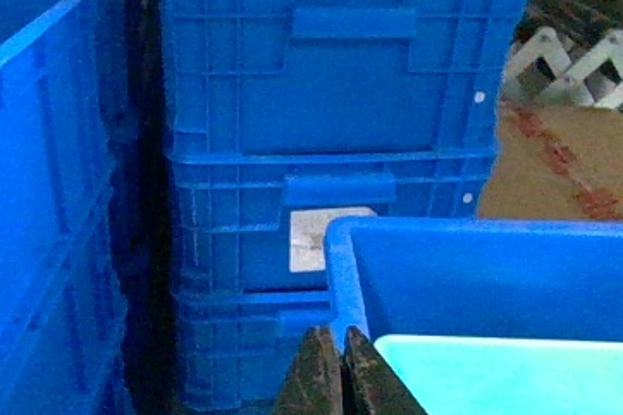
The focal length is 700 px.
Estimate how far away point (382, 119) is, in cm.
62.6
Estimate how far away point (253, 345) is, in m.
0.741
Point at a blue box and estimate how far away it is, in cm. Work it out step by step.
Pixel: (279, 68)
Opposite edges: (164, 34), (506, 52)
Size in pixels = √((506 − 164)² + (52 − 34)²) = 342 px
Physical size ≈ 29.7 cm
Depth = focal length × physical size ÷ size in pixels = 700 × 29.7 ÷ 342 = 60.8 cm
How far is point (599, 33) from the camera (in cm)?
103.2
